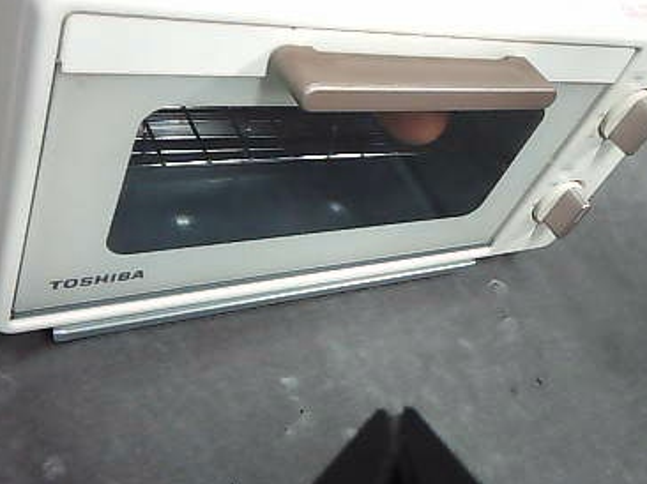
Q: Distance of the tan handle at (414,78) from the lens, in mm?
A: 316 millimeters
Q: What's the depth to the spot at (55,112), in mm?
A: 283 millimeters
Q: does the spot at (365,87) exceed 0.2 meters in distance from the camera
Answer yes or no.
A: yes
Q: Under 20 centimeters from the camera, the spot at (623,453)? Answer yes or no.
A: no
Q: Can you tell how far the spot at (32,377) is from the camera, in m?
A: 0.391 meters
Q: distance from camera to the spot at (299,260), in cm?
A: 43.5 centimeters
